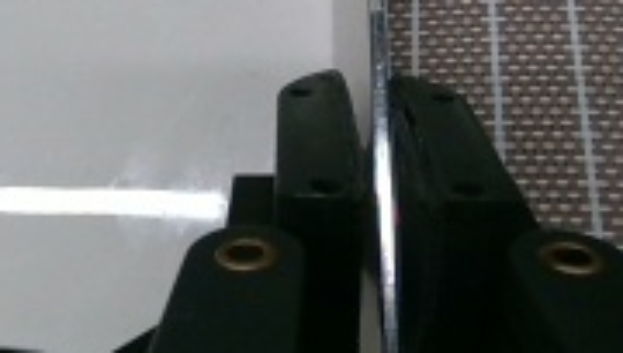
the plate @ (1, 129) z-depth	12.2 centimetres
Distance (the spot at (420, 29), the spot at (223, 77))	3.5 centimetres
camera range to the spot at (247, 70)	12.0 centimetres
